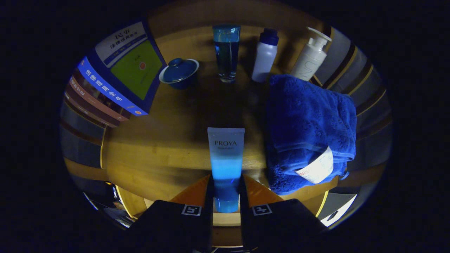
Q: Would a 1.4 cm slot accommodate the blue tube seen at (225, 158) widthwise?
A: no
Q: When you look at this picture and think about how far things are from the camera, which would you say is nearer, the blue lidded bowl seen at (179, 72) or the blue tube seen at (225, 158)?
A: the blue tube
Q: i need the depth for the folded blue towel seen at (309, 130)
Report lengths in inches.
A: 4.0 in
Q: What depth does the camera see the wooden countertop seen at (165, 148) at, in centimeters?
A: 17.1 cm
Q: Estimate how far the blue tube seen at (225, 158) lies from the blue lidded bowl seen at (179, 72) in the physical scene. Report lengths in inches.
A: 7.0 in
